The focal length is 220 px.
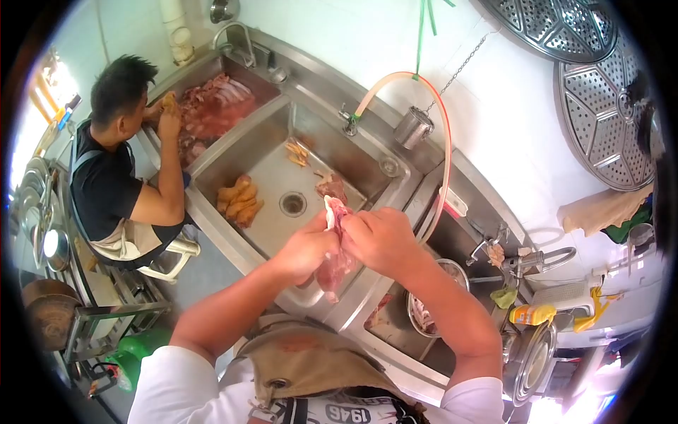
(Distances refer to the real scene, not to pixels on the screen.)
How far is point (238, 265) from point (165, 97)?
2.272 feet

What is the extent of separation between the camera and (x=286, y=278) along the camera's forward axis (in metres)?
0.258

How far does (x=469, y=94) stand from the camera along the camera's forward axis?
0.469 metres

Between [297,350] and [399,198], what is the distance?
23.26 inches

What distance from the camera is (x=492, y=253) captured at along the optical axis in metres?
0.747

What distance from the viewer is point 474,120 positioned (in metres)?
0.515

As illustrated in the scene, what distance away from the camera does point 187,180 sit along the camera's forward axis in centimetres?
59.8

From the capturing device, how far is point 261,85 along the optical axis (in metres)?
1.074

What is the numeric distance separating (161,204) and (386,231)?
0.623 metres

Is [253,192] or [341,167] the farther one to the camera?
[341,167]

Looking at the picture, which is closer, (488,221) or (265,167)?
(488,221)

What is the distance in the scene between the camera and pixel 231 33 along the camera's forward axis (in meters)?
0.806

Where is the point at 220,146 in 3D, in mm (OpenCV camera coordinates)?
(-390, -197, 614)

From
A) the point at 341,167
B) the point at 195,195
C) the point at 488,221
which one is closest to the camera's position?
the point at 195,195

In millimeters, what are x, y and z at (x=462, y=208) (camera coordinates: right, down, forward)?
(461, 7, 734)

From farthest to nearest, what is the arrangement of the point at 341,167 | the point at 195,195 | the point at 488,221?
the point at 341,167 > the point at 488,221 > the point at 195,195

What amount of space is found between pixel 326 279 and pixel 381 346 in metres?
0.414

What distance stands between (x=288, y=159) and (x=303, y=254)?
78.9 cm

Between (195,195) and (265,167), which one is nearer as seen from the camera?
(195,195)

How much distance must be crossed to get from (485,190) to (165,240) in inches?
43.80

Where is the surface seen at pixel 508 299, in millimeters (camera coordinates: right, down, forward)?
(706, 388, 644)

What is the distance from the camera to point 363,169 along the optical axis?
0.910 meters

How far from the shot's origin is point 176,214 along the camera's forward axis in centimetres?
50.8
